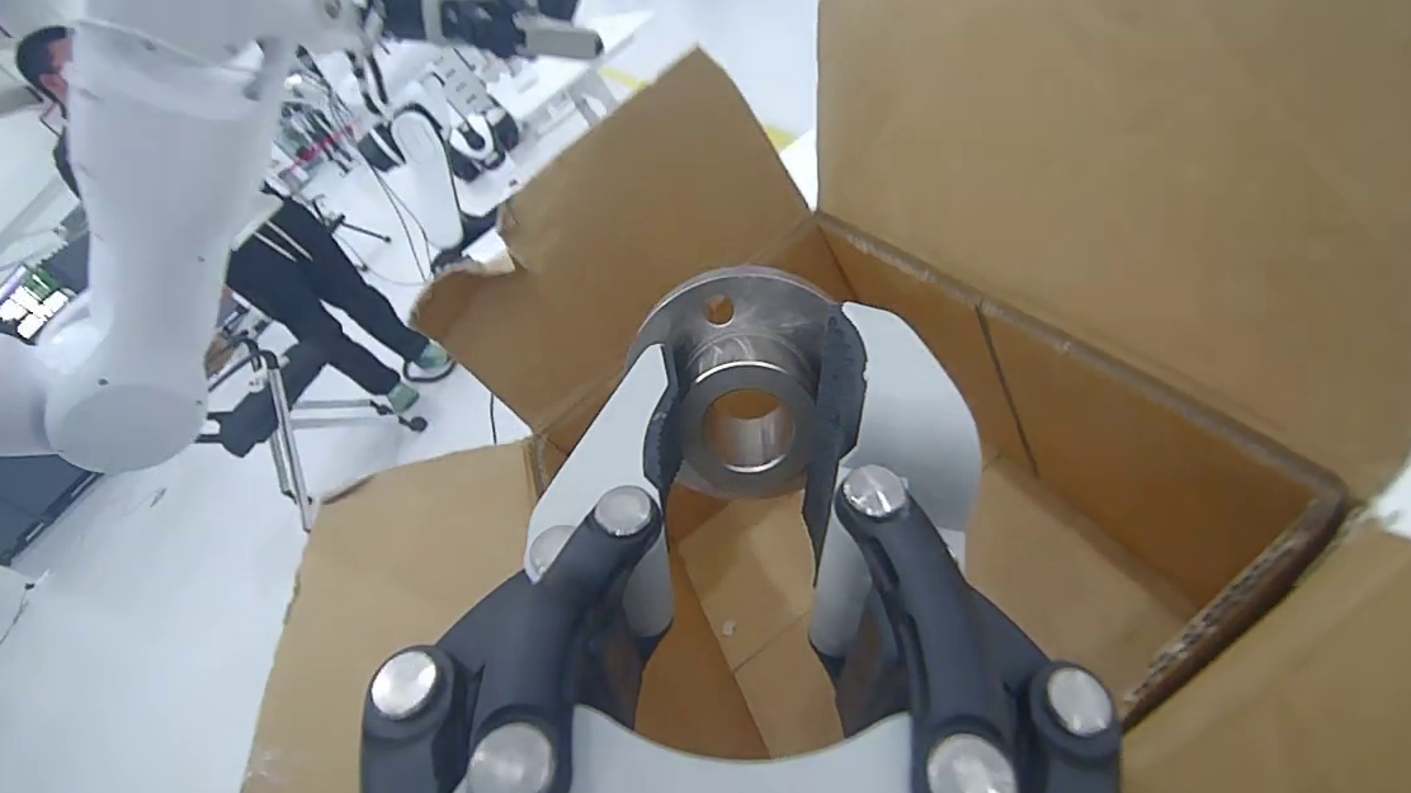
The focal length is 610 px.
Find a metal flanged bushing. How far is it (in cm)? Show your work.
Location: (742, 334)
Edge pixels: (707, 492), (740, 268)
Apparent span = √((740 - 707)² + (492 - 268)²) = 226 px
True span ≈ 4.9 cm
Distance from the camera = focal length × true span / apparent span = 610 × 4.9 / 226 = 13.2 cm
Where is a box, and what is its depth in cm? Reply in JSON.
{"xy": [1199, 236], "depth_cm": 17.0}
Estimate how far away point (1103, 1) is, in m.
0.18
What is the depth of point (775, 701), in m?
0.36
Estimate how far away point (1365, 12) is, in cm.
12.3
